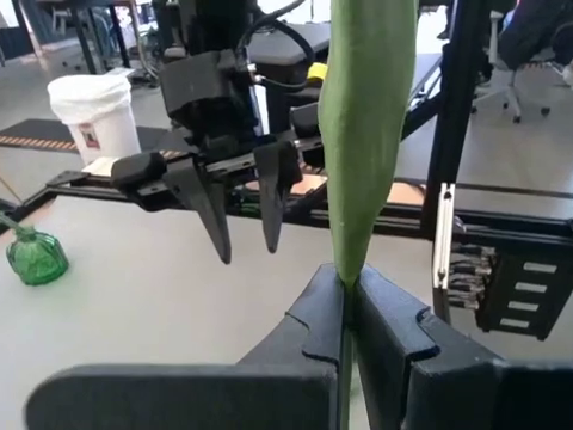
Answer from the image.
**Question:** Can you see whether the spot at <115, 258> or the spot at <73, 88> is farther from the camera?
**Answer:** The spot at <73, 88>

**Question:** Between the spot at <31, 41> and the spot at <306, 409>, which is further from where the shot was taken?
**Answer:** The spot at <31, 41>

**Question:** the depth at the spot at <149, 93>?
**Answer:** 4.13 meters

